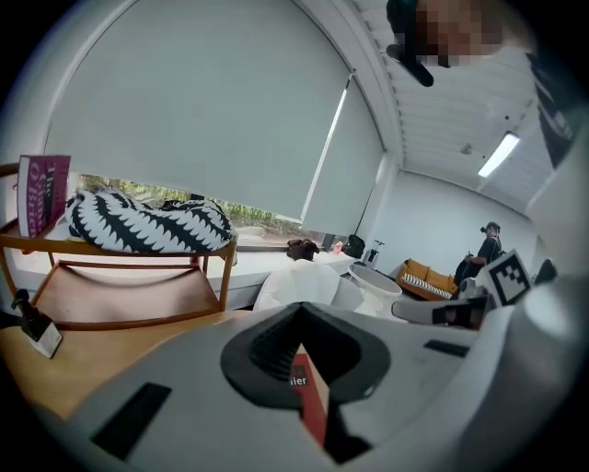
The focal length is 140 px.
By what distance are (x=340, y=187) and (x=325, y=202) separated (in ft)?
1.02

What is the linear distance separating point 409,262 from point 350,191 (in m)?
2.24

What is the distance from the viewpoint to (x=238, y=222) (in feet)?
3.44

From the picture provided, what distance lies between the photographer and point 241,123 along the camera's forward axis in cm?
60.8

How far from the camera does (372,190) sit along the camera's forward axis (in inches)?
95.35

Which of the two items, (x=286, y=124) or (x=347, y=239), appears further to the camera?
(x=347, y=239)

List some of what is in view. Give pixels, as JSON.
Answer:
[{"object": "book", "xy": [311, 399]}]

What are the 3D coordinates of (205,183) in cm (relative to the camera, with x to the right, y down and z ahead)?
(-47.0, -26.0, 61.6)

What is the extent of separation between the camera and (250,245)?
1082 millimetres

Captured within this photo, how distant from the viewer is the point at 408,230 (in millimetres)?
2683

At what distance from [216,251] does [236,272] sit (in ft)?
1.59

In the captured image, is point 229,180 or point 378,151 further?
point 378,151

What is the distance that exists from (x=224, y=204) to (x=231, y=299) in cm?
64.0

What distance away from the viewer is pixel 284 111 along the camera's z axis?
2.414 ft

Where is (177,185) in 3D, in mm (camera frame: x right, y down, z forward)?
(-573, -232, 521)

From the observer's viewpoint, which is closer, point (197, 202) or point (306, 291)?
point (197, 202)

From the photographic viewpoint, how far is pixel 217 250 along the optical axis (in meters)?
0.31

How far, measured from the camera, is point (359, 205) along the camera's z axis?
7.115ft
